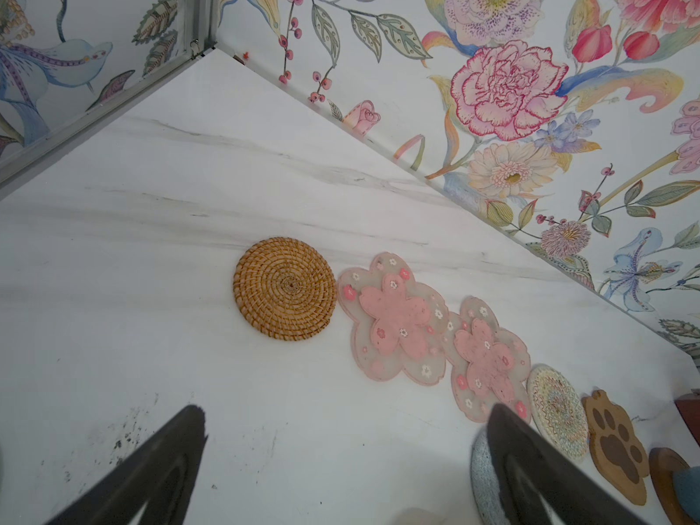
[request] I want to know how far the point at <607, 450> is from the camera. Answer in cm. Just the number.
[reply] 40.3
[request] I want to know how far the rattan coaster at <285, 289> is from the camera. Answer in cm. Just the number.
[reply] 29.9
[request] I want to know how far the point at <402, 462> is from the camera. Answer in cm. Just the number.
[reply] 27.9
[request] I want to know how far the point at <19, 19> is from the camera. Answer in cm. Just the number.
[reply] 24.3
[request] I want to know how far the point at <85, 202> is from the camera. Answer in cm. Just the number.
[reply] 25.5
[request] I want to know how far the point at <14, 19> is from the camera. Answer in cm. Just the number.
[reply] 24.0
